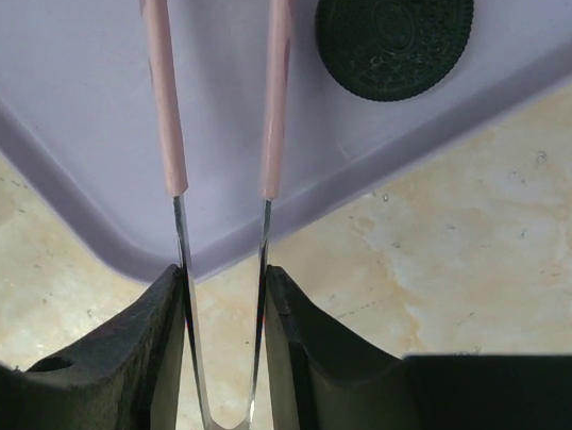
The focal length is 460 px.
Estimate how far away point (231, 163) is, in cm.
17.5
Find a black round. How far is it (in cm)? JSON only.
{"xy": [394, 1], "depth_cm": 13.1}
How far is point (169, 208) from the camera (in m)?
0.187
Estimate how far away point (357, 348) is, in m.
0.081
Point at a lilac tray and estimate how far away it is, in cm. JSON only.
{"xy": [16, 20], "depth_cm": 15.9}
